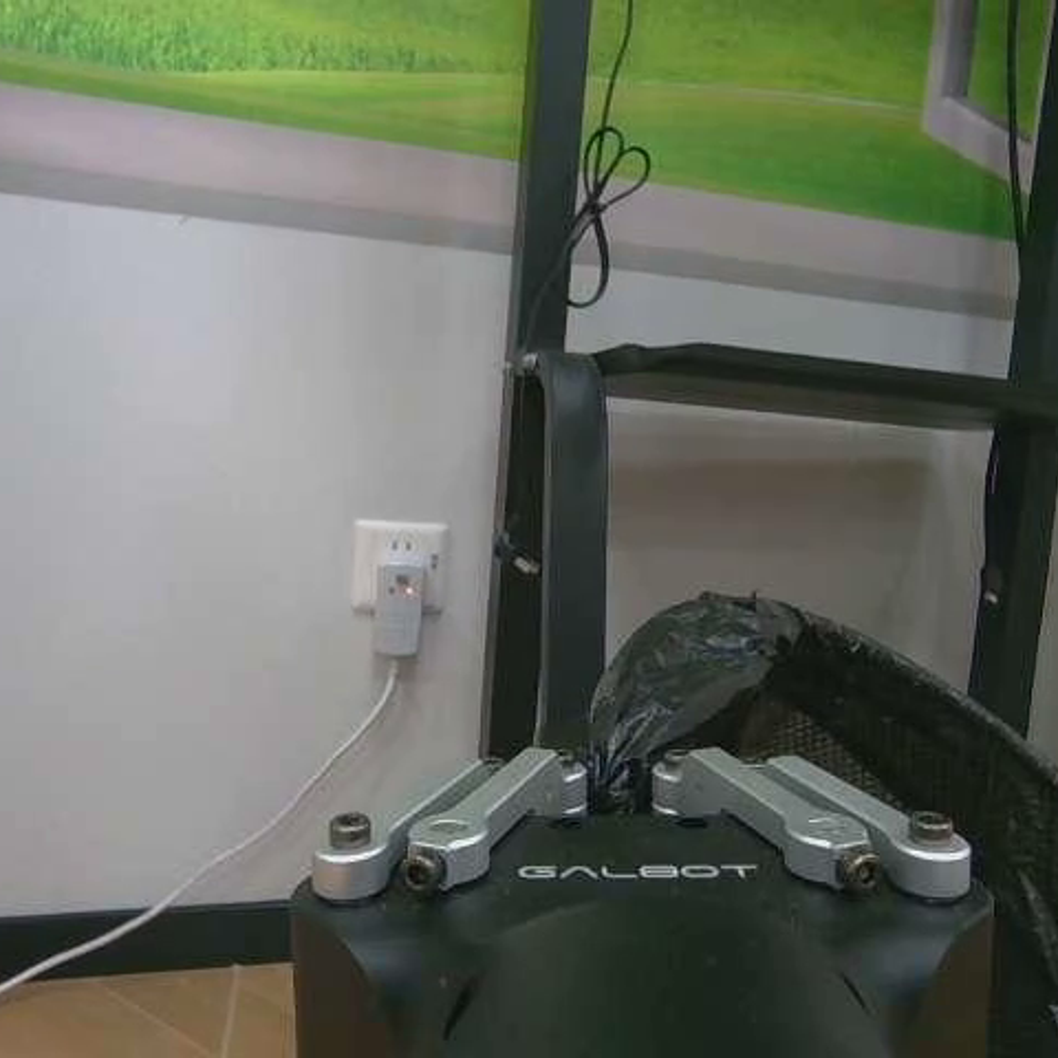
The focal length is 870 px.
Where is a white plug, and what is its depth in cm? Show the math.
Pixel: (397, 578)
Edges: (395, 656), (402, 564)
Size in pixels = √((402 - 395)² + (656 - 564)²) = 92 px
True size ≈ 8.6 cm
Distance from the camera = focal length · true size / size in pixels = 870 · 8.6 / 92 = 81.3 cm
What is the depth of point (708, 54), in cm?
84.2
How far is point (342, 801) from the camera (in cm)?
84.2
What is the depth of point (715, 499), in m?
0.902
